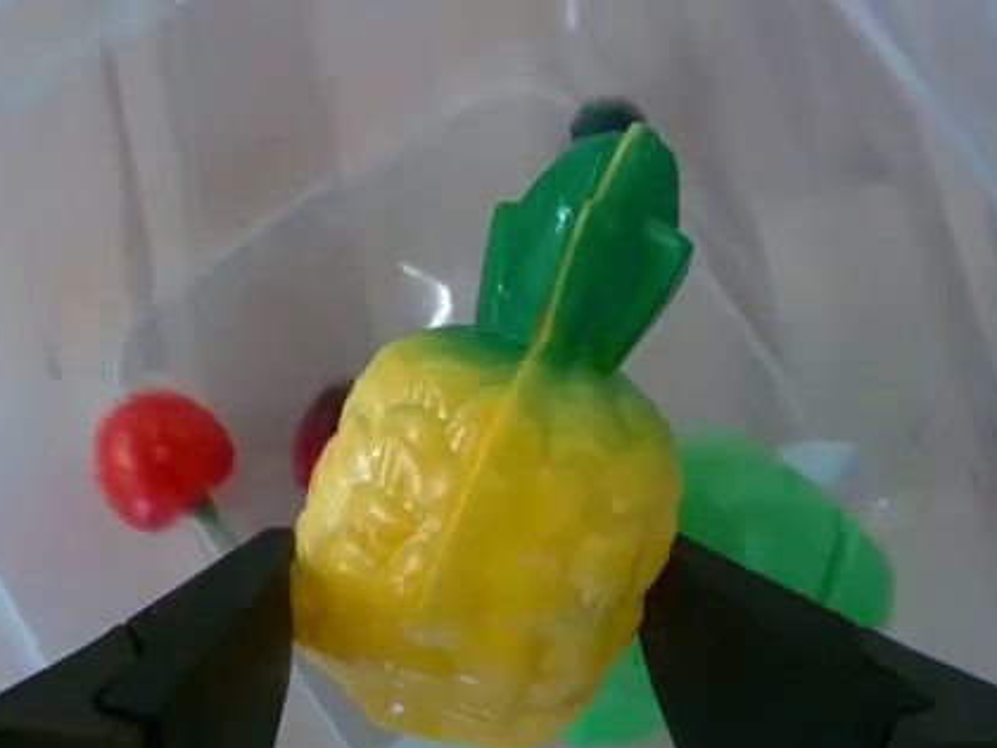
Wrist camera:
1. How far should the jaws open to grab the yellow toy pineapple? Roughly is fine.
4 cm
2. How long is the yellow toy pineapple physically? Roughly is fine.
8 cm
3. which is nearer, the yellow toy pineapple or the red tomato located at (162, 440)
the yellow toy pineapple
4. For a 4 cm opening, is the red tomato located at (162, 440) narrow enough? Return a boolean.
true
